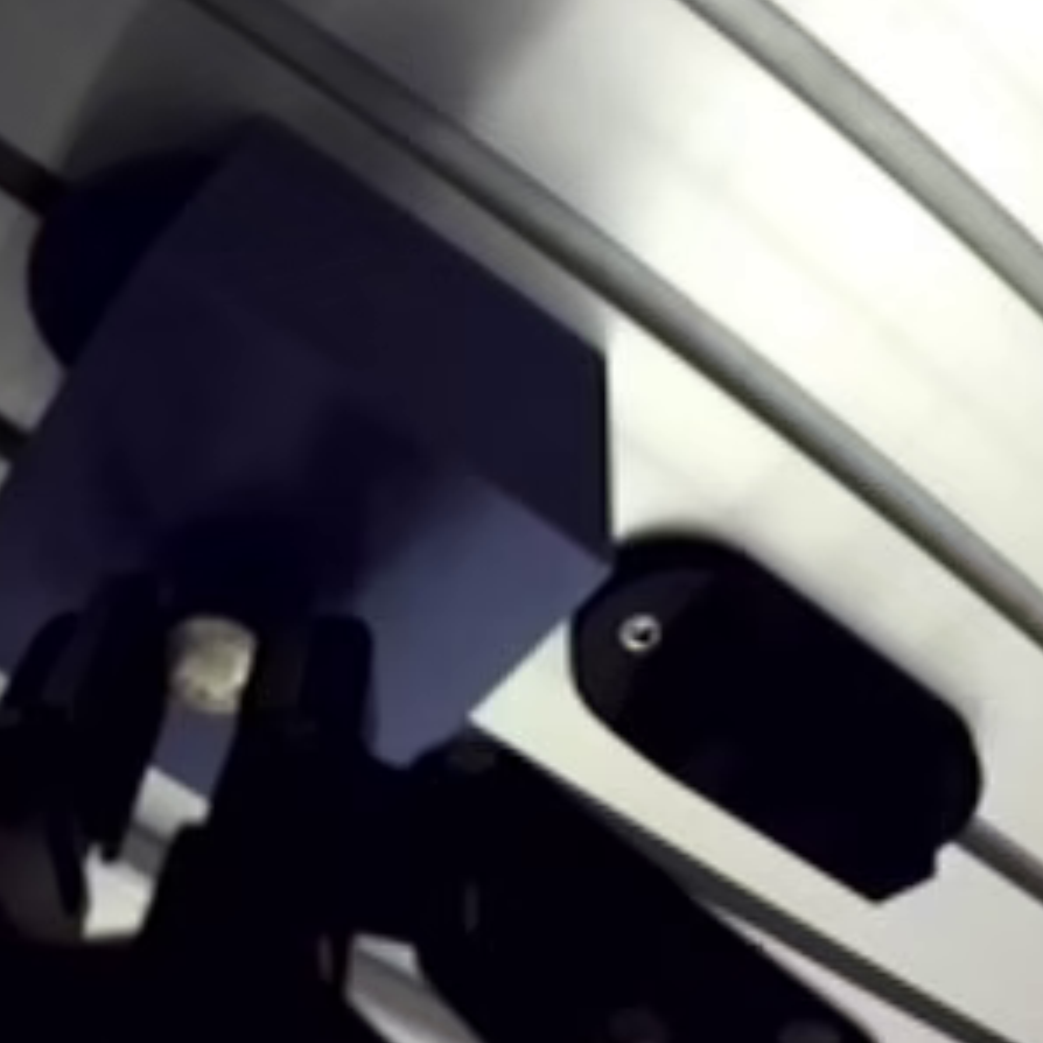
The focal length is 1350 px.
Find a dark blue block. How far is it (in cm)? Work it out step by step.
Location: (313, 446)
Edge pixels: (67, 377), (606, 529)
Size in pixels = √((606 - 67)² + (529 - 377)²) = 560 px
Actual size ≈ 7.6 cm
Distance = focal length · actual size / size in pixels = 1350 · 7.6 / 560 = 18.3 cm
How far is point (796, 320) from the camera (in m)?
0.234
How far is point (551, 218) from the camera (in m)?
0.236
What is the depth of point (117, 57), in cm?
22.0
